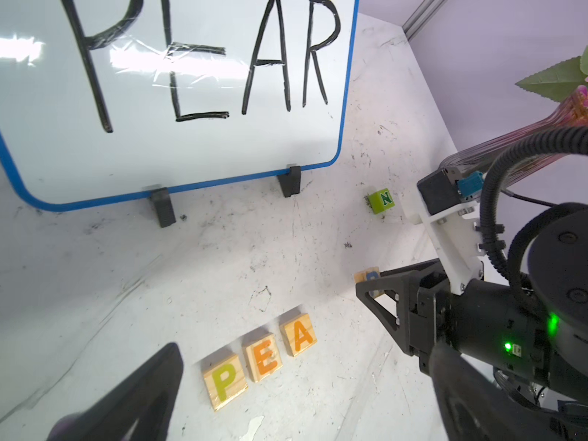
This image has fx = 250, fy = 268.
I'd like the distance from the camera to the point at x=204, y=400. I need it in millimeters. 218 mm
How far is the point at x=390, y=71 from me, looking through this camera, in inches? 20.5 in
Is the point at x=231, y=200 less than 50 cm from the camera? Yes
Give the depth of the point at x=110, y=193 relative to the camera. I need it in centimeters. 20.8 cm
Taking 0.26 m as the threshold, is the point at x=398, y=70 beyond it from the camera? Yes
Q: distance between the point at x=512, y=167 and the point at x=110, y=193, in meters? 0.278 m
